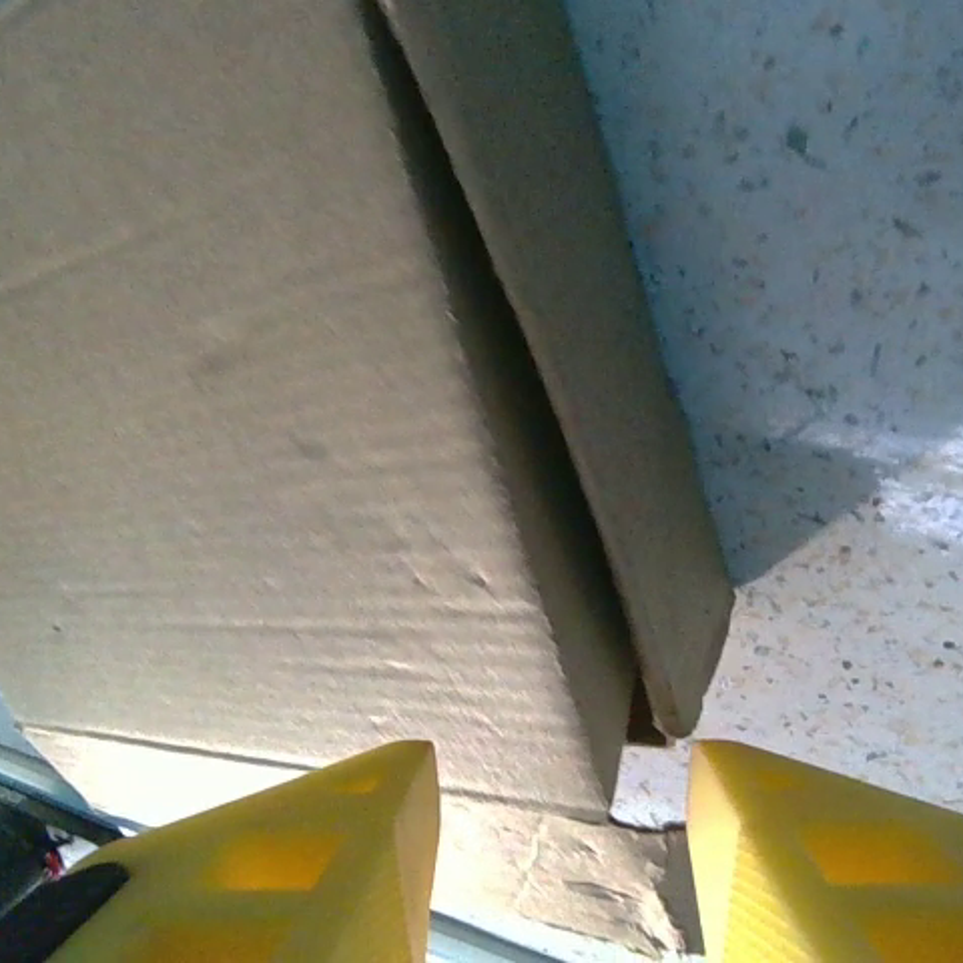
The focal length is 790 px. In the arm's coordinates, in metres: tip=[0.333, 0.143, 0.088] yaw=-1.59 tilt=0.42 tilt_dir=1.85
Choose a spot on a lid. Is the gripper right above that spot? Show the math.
Lid: pixel (207, 402)
Going straight down, the gripper lands at: (660, 579)
Error right in the image ≈ -0.073 m
Error up in the image ≈ 0.024 m
Image right, in the arm's axes = (cos(yaw), sin(yaw)) = (cos(-1.59), sin(-1.59)) = (-0.019, -1.000)
Image up, in the arm's axes = (-sin(yaw), cos(yaw)) = (1.000, -0.019)
Move = error right × image right + error up × image up = -0.073 × (-0.019, -1.000) + 0.024 × (1.000, -0.019) = (0.025, 0.073) m
New position = tip + move = (0.333, 0.143) + (0.025, 0.073) = (0.358, 0.216) m
Length of the move = √(0.025² + 0.073²) = 0.077 m
Lined up (within 0.02 m)? 0.077 ≥ 0.02, so no
